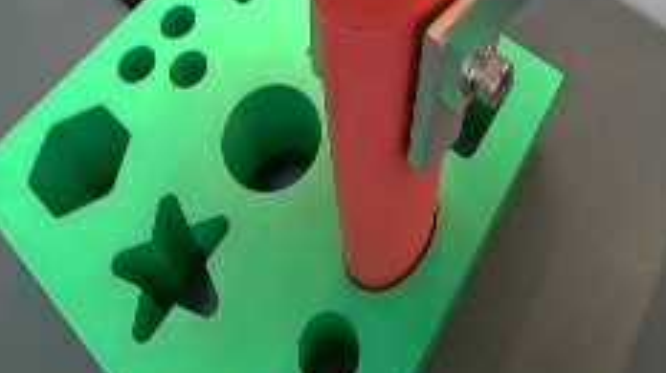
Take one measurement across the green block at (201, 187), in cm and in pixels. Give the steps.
True span ≈ 23.0 cm
Endpoints: (50, 94), (436, 331)
Span in the image = √((436 - 50)² + (331 - 94)²) = 453 px
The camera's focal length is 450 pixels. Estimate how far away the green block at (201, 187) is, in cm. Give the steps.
Distance from the camera = focal length × true span / span in the image = 450 × 23.0 / 453 = 22.8 cm
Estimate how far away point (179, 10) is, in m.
0.276
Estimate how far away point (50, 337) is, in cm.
24.7
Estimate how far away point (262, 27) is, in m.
0.264
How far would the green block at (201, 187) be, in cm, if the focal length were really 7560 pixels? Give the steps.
Distance from the camera = focal length × true span / span in the image = 7560 × 23.0 / 453 = 383.8 cm
